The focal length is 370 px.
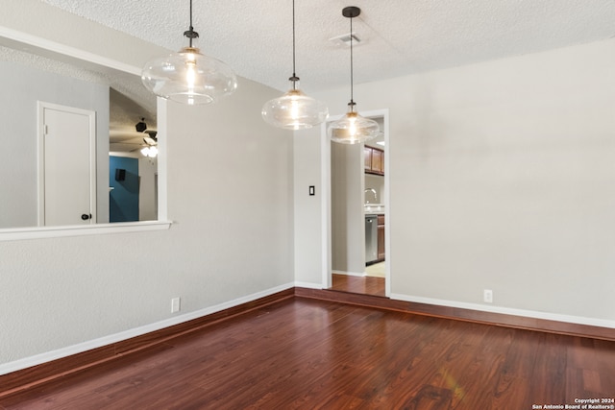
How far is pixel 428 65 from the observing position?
3.86 meters

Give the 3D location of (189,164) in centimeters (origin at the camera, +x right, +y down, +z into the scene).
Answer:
(-115, -40, 360)

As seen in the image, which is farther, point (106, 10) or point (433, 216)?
point (433, 216)

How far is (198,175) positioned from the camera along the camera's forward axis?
3.69m

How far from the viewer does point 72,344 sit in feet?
8.87

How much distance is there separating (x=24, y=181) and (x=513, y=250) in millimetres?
4877

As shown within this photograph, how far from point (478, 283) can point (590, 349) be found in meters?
1.03

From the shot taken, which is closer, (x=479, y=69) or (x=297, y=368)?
(x=297, y=368)

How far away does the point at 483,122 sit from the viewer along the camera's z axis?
375 cm

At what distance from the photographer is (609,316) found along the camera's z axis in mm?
3225

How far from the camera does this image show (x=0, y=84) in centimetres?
352

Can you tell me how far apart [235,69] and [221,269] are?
2.16m

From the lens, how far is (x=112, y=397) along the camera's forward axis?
7.48 ft

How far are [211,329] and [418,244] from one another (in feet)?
7.75

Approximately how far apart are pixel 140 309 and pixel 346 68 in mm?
3105

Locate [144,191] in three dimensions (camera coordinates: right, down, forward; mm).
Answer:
(-4049, -334, 9133)

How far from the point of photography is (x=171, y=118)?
3.42m

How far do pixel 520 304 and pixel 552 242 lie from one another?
671 mm

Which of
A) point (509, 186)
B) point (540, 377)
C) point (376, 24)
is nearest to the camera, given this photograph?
point (540, 377)

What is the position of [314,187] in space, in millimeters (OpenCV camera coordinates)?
(95, -228, 4836)

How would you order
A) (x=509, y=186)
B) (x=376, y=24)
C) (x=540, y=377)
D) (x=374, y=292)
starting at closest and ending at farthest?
(x=540, y=377) < (x=376, y=24) < (x=509, y=186) < (x=374, y=292)

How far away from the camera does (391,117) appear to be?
14.0ft

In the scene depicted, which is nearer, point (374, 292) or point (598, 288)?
point (598, 288)
